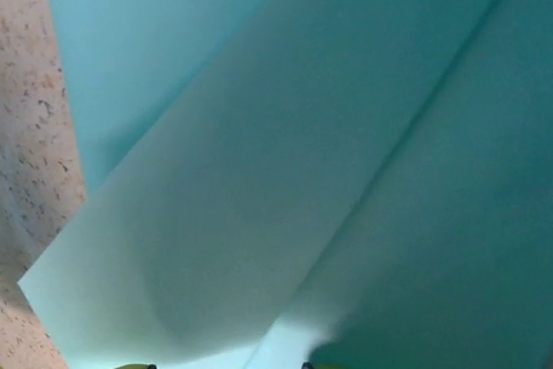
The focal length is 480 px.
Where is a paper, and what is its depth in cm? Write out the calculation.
Pixel: (375, 145)
Endpoints: (216, 55), (546, 352)
Size in the image = √((546 − 216)² + (352 − 55)²) = 444 px
Physical size ≈ 6.3 cm
Distance = focal length × physical size ÷ size in the image = 480 × 6.3 ÷ 444 = 6.8 cm
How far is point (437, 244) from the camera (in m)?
0.065
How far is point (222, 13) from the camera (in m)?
0.071
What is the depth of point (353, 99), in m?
0.064
